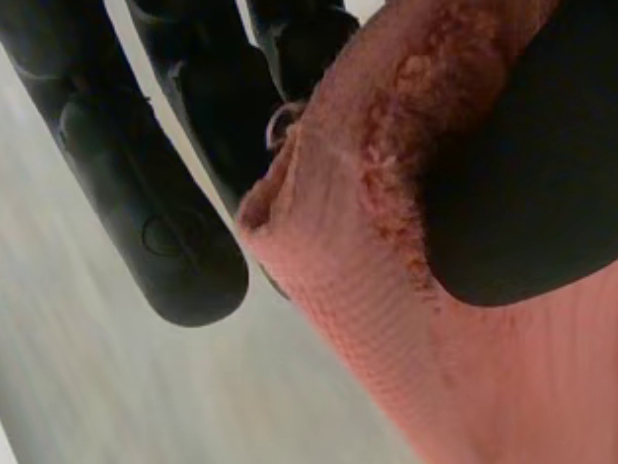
**Estimate depth: point (x=253, y=433).
A) 28.2 centimeters
B) 58.0 centimeters**
B

**What's the range from the camera to point (x=338, y=374)?
A) 58.0 centimeters
B) 11.8 centimeters
C) 20.1 centimeters
D) 34.1 centimeters**
A

**What's the distance between point (x=97, y=419) and point (x=34, y=200)?
A) 10.8 centimeters
B) 6.1 centimeters
C) 19.0 centimeters**
C

**Depth reading at point (x=83, y=453)?
A) 60.2 centimeters
B) 28.7 centimeters**
A

